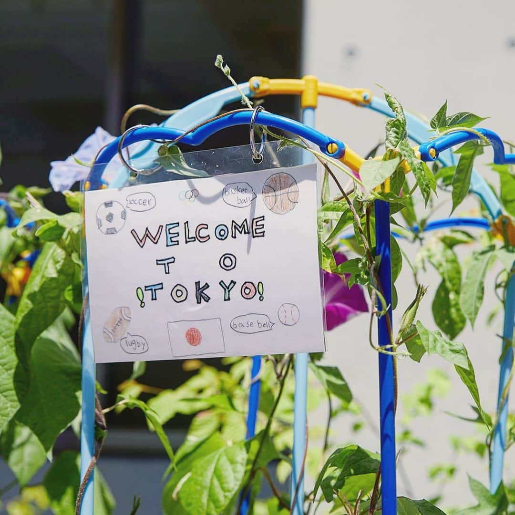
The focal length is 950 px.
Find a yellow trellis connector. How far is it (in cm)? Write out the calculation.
Position in the image: (310, 90)
Opposite edges: (249, 84), (371, 96)
Size in pixels = √((371 - 249)² + (96 - 84)²) = 123 px
Real size ≈ 9.6 cm
Distance from the camera = focal length · real size / size in pixels = 950 · 9.6 / 123 = 74.1 cm
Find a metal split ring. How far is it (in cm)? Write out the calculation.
Position in the image: (251, 135)
Opposite edges: (255, 108), (257, 163)
Size in pixels = √((257 - 255)² + (163 - 108)²) = 55 px
Real size ≈ 3.5 cm
Distance from the camera = focal length · real size / size in pixels = 950 · 3.5 / 55 = 60.5 cm
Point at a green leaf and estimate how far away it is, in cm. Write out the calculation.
Position in the image: (51, 386)
Opposite edges: (44, 449), (59, 320)
Size in pixels = √((59 - 44)² + (449 - 320)²) = 130 px
Real size ≈ 9.7 cm
Distance from the camera = focal length · real size / size in pixels = 950 · 9.7 / 130 = 70.9 cm
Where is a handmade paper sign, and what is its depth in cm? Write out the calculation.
Position in the image: (206, 267)
Opposite edges: (89, 282), (317, 252)
Size in pixels = √((317 - 89)² + (282 - 252)²) = 230 px
Real size ≈ 14.5 cm
Distance from the camera = focal length · real size / size in pixels = 950 · 14.5 / 230 = 59.9 cm
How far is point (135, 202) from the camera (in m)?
0.615
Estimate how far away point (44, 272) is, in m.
0.728
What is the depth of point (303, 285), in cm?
57.9
